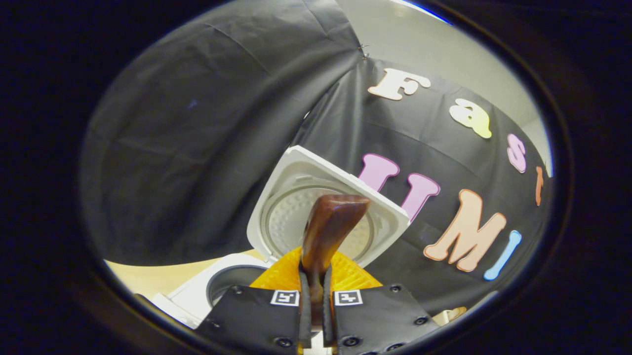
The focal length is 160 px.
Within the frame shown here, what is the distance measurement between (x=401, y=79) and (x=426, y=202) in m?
0.752

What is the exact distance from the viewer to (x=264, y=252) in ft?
0.778

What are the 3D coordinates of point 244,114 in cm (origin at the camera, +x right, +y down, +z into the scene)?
(-21.2, -22.3, 39.3)

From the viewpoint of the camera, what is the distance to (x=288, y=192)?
8.58 inches

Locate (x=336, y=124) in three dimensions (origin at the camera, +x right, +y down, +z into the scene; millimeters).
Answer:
(87, -276, 627)

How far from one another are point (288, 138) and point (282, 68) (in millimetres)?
306

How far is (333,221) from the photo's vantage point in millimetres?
78

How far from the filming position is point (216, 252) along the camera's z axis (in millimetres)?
552

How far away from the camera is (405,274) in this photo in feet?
1.380

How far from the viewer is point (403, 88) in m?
0.591

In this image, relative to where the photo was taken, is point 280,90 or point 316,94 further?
point 316,94

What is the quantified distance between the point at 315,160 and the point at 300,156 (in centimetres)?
2.0

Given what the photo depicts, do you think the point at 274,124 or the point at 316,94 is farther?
the point at 316,94

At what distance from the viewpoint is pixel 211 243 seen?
505mm

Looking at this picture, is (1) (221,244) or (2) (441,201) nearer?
(2) (441,201)

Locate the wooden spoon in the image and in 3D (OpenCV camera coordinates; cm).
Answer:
[331, 227], at (0.8, 2.8, 8.0)

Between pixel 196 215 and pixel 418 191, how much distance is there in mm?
795

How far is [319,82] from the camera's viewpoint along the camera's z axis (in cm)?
54.3
